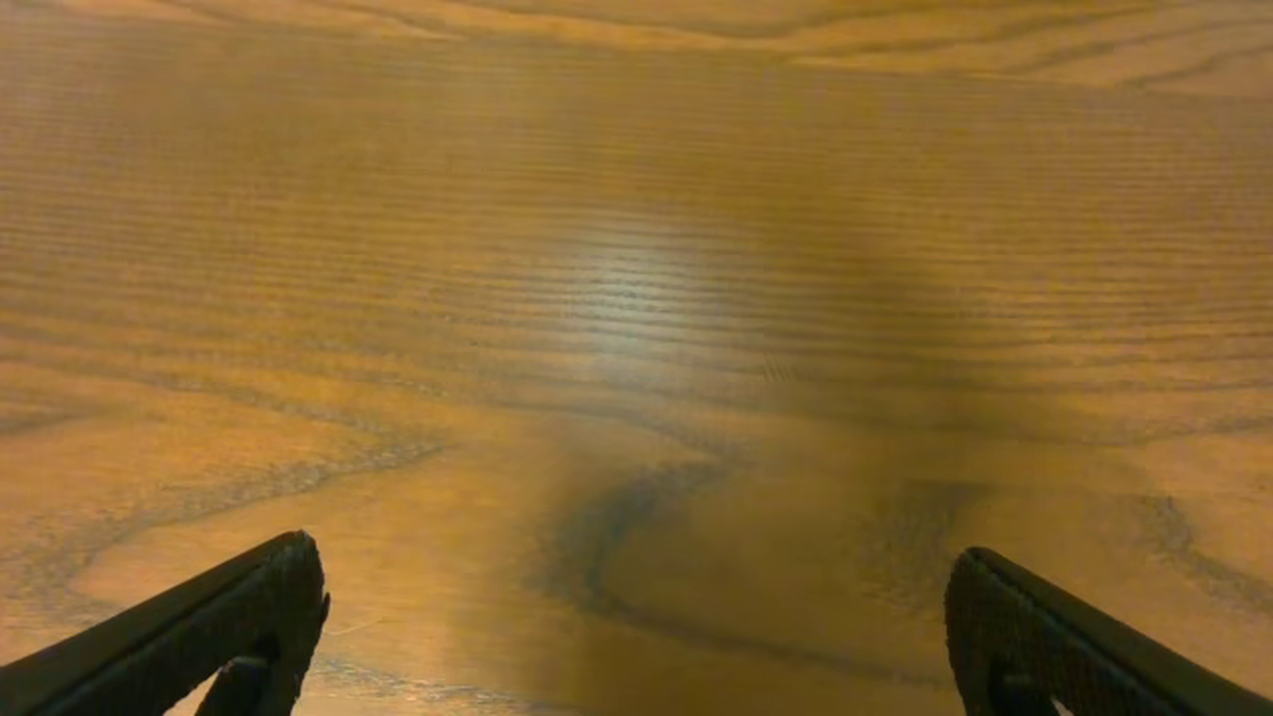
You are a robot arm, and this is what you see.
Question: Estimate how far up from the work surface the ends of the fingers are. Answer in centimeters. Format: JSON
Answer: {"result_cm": 8.1}

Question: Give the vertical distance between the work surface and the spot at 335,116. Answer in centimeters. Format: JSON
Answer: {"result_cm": 0.0}

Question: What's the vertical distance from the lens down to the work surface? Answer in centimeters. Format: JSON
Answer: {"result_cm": 18.1}

